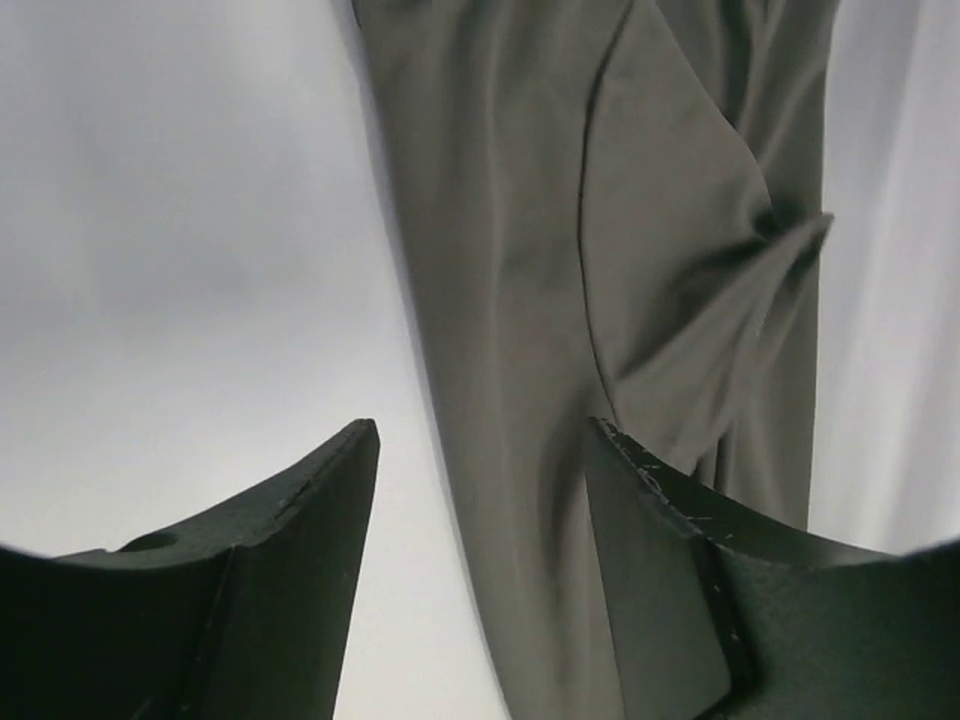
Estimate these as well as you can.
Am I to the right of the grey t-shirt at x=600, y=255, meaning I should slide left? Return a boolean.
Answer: false
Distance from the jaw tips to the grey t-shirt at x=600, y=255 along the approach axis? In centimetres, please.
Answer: ~9.7 cm
